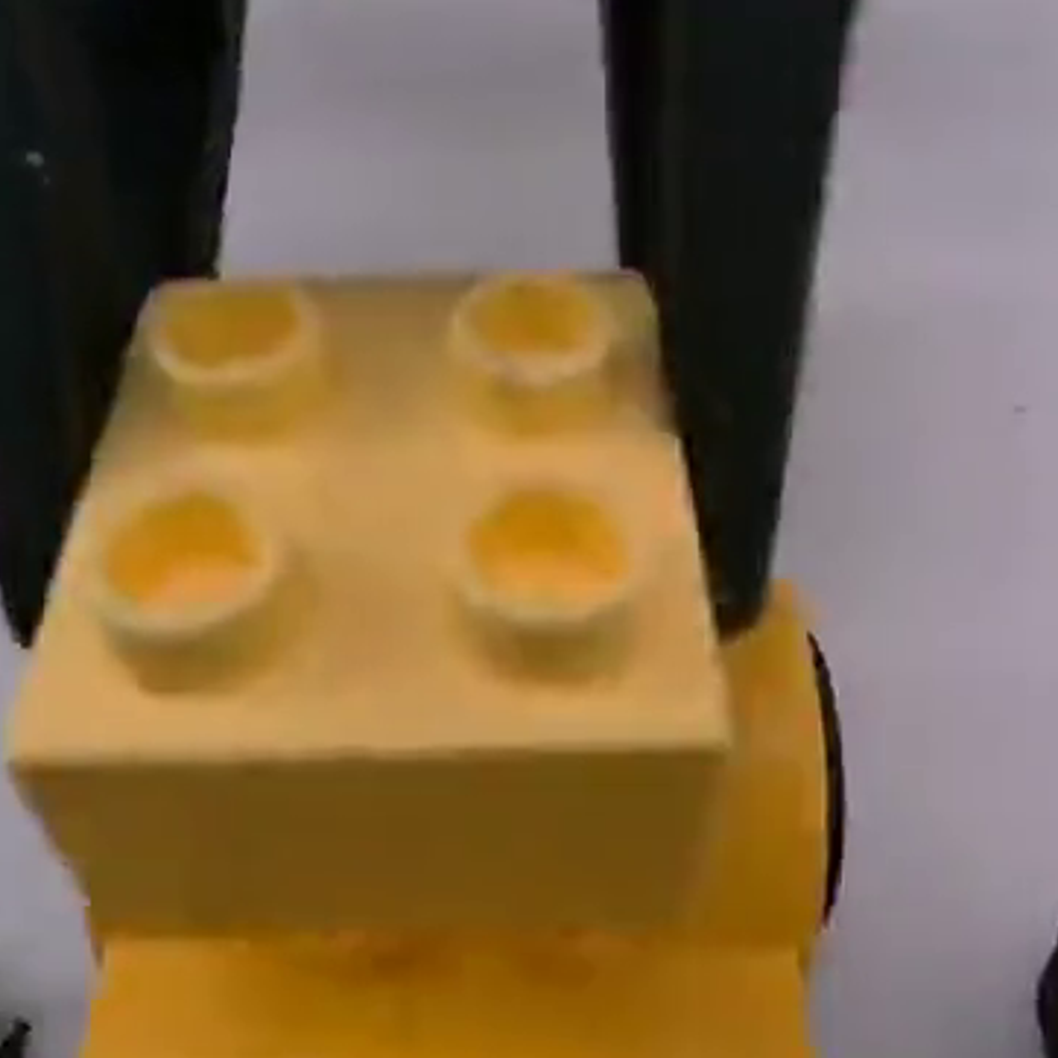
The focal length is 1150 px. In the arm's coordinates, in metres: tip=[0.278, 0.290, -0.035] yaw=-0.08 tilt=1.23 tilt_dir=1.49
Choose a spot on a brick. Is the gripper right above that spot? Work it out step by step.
Brick: at (381, 679)
Where the gripper would land: (523, 965)
Offset right in the image ≈ -0.006 m
Offset up in the image ≈ -0.010 m (measured parallel to the ground, though from here the point appears above the landing spot)
Image right, in the arm's axes = (cos(yaw), sin(yaw)) = (cos(-0.08), sin(-0.08)) = (0.997, -0.080)
Image up, in the arm's axes = (-sin(yaw), cos(yaw)) = (0.080, 0.997)
Move = offset right × image right + offset up × image up = -0.006 × (0.997, -0.080) + (-0.010) × (0.080, 0.997) = (-0.007, -0.009) m
Target = tip + move = (0.278, 0.290) + (-0.007, -0.009) = (0.271, 0.281) m
Distance to move = √((-0.007)² + (-0.009)²) = 0.011 m
Lined up (within 0.02 m)? 0.011 < 0.02, so yes
